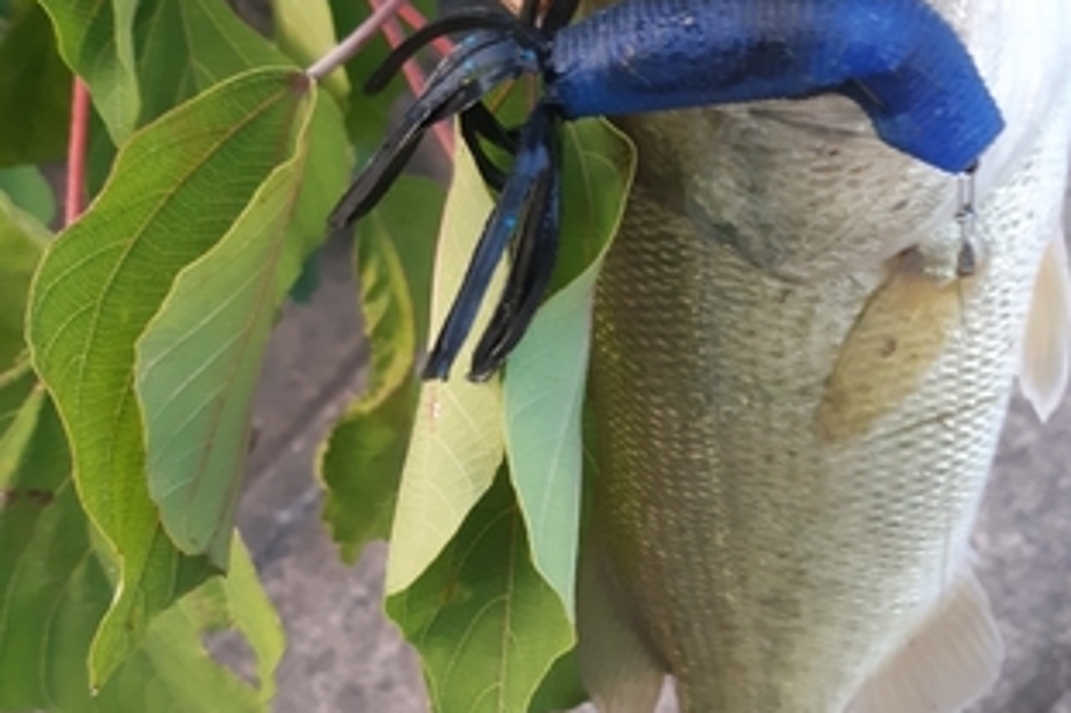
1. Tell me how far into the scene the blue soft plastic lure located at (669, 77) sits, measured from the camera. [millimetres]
356
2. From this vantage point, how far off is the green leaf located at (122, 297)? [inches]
16.4
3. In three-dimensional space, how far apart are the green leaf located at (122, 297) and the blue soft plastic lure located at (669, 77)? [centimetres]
11.8
